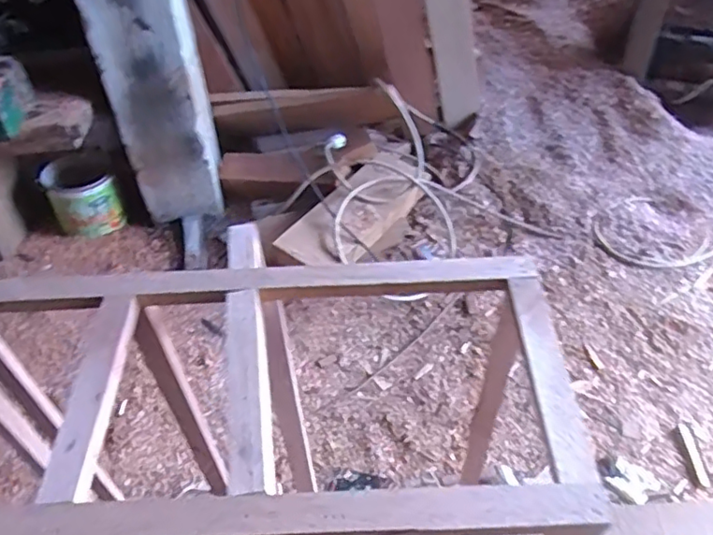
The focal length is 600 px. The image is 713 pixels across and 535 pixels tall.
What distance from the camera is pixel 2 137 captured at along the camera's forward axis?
1.19 m

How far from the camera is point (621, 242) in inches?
57.95

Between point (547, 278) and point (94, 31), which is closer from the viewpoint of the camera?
point (94, 31)

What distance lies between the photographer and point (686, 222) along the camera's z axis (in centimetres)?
151.0

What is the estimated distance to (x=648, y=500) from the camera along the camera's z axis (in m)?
1.04

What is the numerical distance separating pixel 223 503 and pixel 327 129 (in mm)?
1407

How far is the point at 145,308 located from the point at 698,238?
1.42 metres

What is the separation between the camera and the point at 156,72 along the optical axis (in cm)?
130.4

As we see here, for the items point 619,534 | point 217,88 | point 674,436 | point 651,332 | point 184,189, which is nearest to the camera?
point 619,534

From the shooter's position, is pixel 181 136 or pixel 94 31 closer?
pixel 94 31

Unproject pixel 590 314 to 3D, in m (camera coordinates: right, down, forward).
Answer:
(0.532, 0.107, 1.355)

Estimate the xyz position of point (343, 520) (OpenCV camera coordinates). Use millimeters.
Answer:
(-7, 149, 353)

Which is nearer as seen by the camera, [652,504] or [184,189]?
[652,504]

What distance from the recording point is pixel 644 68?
1746 mm

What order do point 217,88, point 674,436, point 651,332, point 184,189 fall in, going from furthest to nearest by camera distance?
point 217,88 > point 184,189 > point 651,332 > point 674,436

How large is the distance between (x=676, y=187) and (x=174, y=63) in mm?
1288

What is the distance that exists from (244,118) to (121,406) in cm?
79.1

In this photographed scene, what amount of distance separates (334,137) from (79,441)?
4.274 ft

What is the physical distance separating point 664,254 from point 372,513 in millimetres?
1331

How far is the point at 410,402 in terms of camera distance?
48.01 inches

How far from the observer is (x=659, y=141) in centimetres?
165.5

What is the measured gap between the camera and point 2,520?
35.9 cm

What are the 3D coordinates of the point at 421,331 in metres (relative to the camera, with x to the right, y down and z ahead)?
(0.147, 0.145, 1.350)
